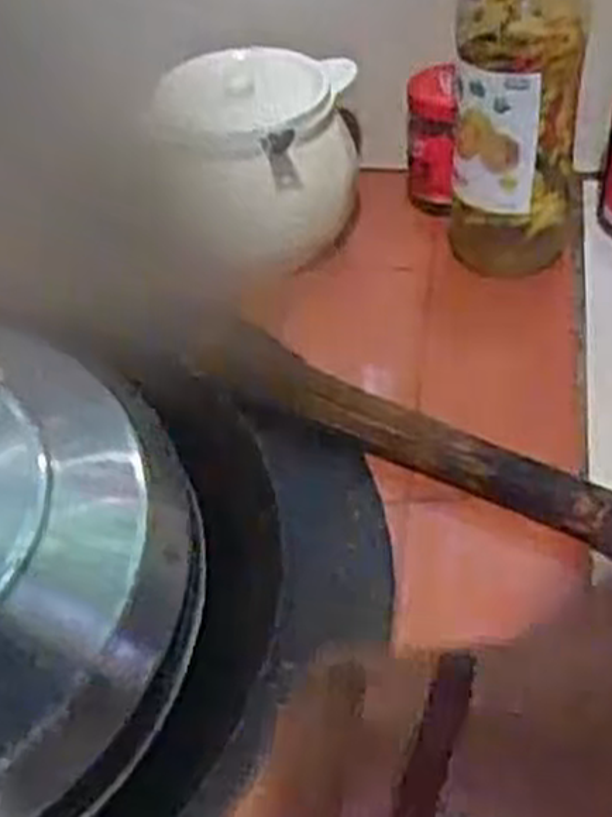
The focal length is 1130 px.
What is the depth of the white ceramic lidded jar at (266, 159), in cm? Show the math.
Edge pixels: (265, 46), (265, 267)
True span ≈ 15.9 cm
Span in pixels = 267 - 46 = 221 px
Depth = focal length * true span / span in pixels = 1130 * 15.9 / 221 = 81.3 cm
